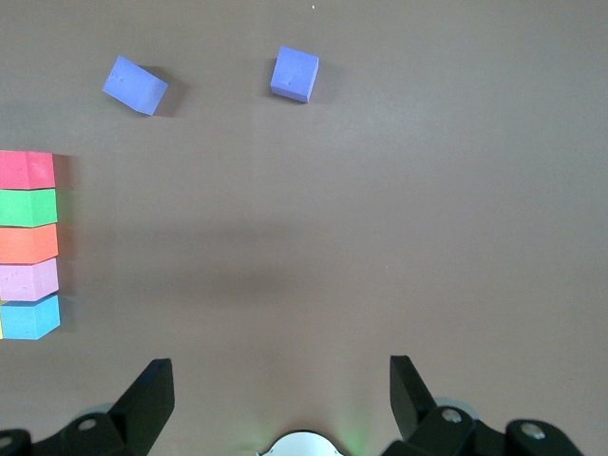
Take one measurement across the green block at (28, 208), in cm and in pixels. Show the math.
Real size ≈ 5.9 cm
Edges: (28, 190), (28, 226)
Size in pixels = 226 - 190 = 36 px
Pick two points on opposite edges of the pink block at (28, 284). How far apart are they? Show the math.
Real size ≈ 6.1 cm
Edges: (26, 265), (30, 300)
Size in pixels = √((30 - 26)² + (300 - 265)²) = 35 px
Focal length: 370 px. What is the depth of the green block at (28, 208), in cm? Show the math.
Distance from the camera = focal length × real size / size in pixels = 370 × 5.9 / 36 = 60.6 cm
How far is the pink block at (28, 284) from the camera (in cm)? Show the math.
Distance from the camera = focal length × real size / size in pixels = 370 × 6.1 / 35 = 64.5 cm
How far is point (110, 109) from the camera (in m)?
0.621
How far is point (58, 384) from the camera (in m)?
0.712
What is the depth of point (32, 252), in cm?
60.5
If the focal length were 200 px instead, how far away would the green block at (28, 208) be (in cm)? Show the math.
Distance from the camera = focal length × real size / size in pixels = 200 × 5.9 / 36 = 32.8 cm
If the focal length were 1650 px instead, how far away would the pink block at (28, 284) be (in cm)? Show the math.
Distance from the camera = focal length × real size / size in pixels = 1650 × 6.1 / 35 = 287.6 cm
